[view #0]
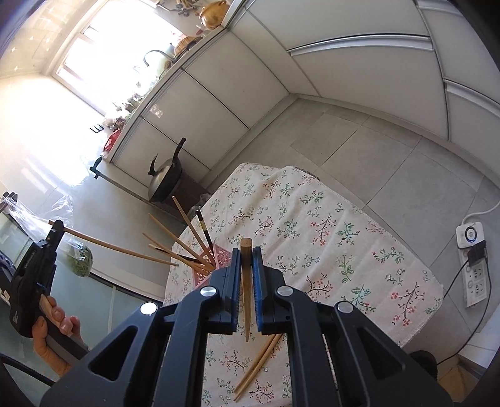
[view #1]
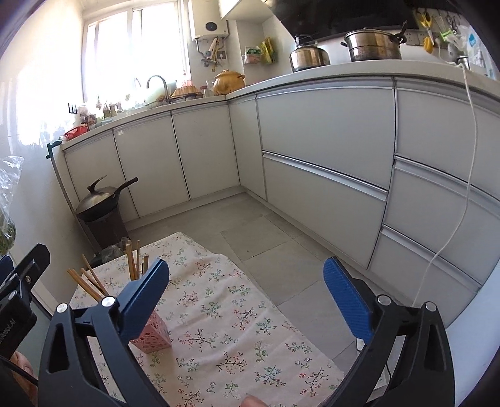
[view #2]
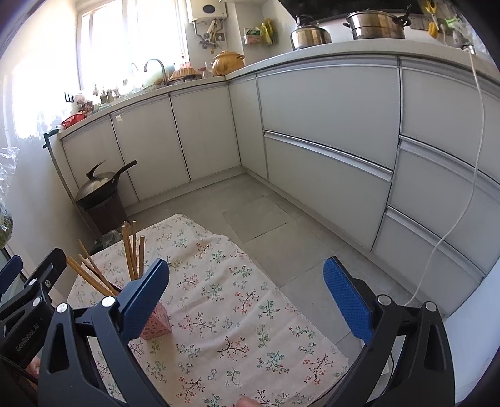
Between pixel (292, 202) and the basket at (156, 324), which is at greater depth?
Pixel (292, 202) is the more distant one.
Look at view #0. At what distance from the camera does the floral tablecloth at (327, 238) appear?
I'd estimate 12.4 inches.
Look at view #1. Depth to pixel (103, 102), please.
Roughly 47.3 inches from the viewpoint.
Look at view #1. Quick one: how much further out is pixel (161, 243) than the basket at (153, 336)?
13.7 inches more distance.
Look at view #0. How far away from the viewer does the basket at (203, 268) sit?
The basket at (203, 268) sits about 14.7 inches away.
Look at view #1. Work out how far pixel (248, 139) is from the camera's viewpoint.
I'd say 45.1 inches.
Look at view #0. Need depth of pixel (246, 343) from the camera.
I'd say 12.0 inches.
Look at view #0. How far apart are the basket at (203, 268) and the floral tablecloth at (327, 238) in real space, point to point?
9.8 inches
